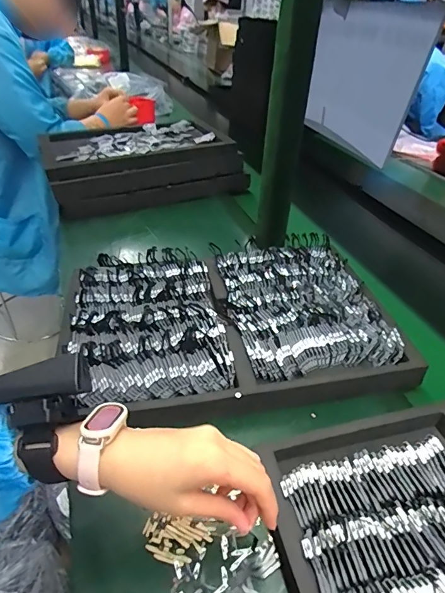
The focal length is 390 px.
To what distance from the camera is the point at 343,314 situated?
518mm

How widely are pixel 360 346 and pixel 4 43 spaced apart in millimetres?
1017

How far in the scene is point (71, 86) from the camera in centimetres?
199.1

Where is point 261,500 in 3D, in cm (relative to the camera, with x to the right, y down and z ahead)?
(2.6, 13.6, 24.7)

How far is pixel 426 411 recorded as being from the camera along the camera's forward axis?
15.54 inches

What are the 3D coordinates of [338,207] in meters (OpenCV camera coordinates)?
(0.423, -0.320, 1.448)

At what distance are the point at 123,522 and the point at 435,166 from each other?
128.1 cm

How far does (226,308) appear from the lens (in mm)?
536

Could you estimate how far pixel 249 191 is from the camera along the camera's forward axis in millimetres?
1006

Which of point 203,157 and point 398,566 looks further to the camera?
point 203,157

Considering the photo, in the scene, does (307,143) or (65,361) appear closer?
(65,361)

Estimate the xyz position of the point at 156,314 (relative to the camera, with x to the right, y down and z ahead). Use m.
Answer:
(-0.089, 0.025, 0.522)

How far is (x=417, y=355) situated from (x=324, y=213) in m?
1.103

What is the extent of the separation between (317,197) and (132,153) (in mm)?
789

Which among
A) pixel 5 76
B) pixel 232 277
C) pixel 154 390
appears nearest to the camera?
pixel 154 390

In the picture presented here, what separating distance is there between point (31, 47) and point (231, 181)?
1690 mm

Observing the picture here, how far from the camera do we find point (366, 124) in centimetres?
92.6

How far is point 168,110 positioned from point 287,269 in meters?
1.407

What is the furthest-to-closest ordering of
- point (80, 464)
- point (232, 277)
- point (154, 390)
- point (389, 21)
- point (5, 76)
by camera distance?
point (5, 76) → point (389, 21) → point (232, 277) → point (154, 390) → point (80, 464)

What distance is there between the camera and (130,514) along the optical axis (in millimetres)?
341

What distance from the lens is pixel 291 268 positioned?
608 millimetres

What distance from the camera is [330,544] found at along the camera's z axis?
286 millimetres

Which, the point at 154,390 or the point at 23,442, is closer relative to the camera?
the point at 23,442
